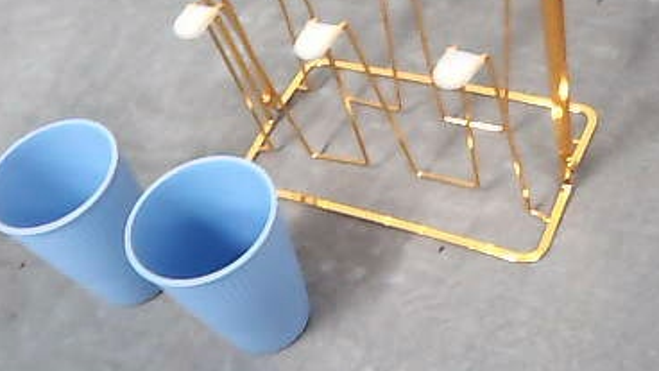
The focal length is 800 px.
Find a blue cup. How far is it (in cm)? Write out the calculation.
Pixel: (208, 235)
Opposite edges: (153, 184), (309, 305)
Apparent size = √((309 − 153)² + (305 − 184)²) = 197 px
Real size ≈ 11.4 cm
Distance from the camera = focal length × real size ÷ apparent size = 800 × 11.4 ÷ 197 = 46.3 cm
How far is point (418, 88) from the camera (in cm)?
58.3
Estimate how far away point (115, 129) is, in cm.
62.6
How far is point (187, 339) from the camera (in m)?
0.51
